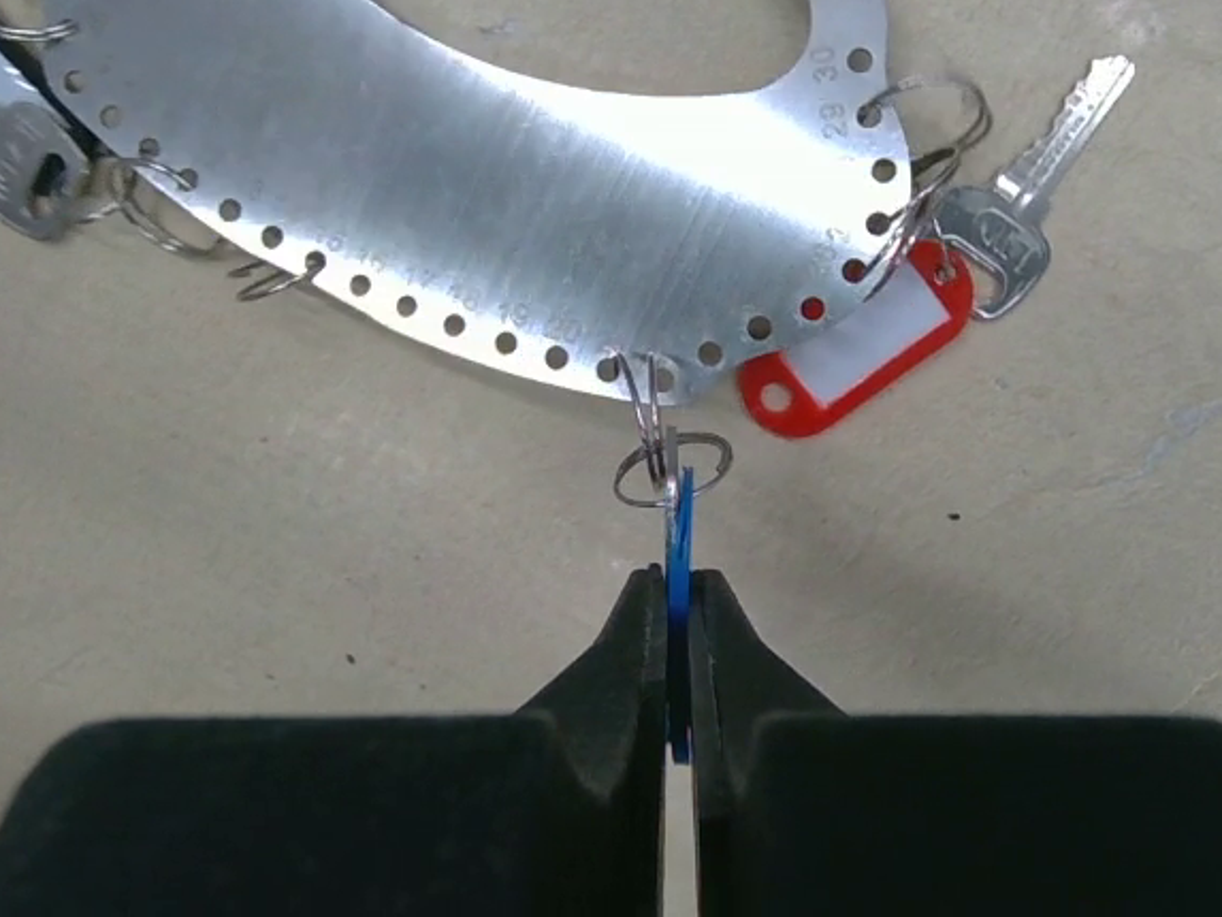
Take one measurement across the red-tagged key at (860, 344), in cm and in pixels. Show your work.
True size ≈ 4.9 cm
Endpoints: (754, 419), (967, 270)
Apparent size = √((967 − 754)² + (419 − 270)²) = 260 px
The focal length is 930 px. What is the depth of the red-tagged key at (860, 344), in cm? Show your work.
Distance = focal length × true size ÷ apparent size = 930 × 4.9 ÷ 260 = 17.5 cm
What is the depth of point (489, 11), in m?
0.174
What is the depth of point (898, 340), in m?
0.178
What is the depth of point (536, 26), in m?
0.174
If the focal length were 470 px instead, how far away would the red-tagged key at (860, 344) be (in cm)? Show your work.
Distance = focal length × true size ÷ apparent size = 470 × 4.9 ÷ 260 = 8.9 cm
